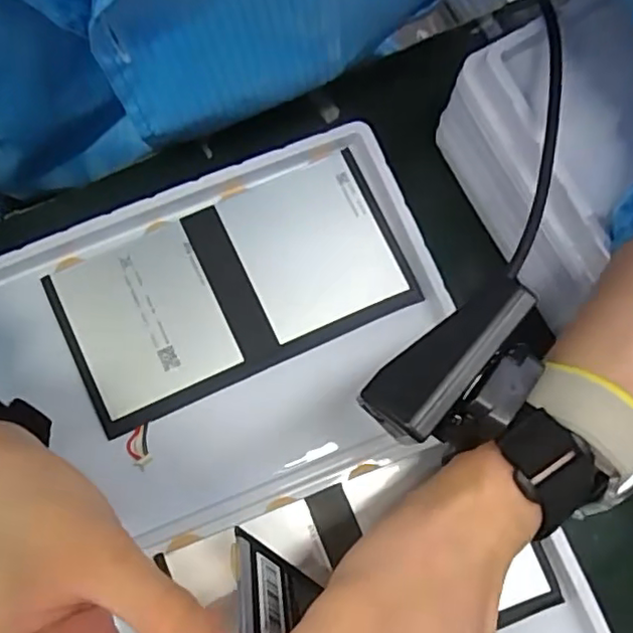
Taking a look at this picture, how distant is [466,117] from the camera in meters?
0.342

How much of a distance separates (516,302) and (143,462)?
0.606ft

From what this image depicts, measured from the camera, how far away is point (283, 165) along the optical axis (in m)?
0.346

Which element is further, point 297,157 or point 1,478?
point 297,157

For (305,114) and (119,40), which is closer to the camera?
(119,40)

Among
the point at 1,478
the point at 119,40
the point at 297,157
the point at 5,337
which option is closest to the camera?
the point at 1,478

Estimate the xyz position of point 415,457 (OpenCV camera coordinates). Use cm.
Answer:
(4.8, 7.2, 30.5)

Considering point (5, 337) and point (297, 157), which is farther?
point (297, 157)

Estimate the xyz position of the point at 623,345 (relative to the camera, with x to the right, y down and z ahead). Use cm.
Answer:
(11.3, 1.3, 24.1)

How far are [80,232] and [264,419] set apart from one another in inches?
5.38

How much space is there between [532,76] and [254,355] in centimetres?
19.1

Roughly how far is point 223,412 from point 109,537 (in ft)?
0.382

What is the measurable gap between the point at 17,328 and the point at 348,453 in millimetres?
181

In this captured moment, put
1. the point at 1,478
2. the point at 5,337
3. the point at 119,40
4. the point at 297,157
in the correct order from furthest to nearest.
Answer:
the point at 297,157
the point at 5,337
the point at 119,40
the point at 1,478

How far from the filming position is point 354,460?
30.1 centimetres

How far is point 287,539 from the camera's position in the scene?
0.934 ft

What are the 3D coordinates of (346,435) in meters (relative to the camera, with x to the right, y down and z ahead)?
(0.014, 0.061, 0.305)

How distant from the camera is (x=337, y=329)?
32.5 centimetres

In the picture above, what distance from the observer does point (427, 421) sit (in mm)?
224

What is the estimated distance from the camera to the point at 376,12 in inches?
12.16

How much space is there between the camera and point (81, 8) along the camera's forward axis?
263 millimetres

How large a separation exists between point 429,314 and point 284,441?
0.099 m

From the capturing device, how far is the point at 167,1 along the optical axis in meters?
0.273
